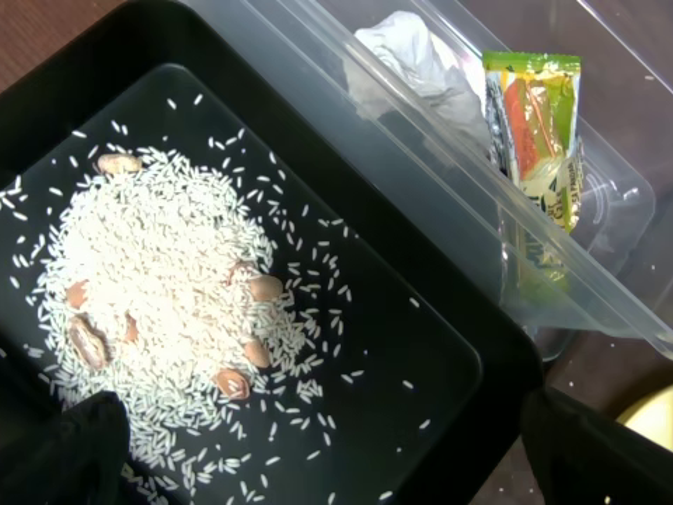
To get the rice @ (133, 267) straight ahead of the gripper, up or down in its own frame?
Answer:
Down.
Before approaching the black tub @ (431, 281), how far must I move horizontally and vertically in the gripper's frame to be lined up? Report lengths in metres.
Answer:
Right by 0.057m / down by 0.045m.
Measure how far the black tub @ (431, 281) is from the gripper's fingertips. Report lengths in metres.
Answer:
0.154m.
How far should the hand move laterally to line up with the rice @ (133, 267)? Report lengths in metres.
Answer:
Left by 0.092m.
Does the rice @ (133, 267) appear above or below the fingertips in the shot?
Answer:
Above.
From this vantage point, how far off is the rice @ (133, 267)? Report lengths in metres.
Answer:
0.225m.
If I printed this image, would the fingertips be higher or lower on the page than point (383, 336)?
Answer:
Lower.
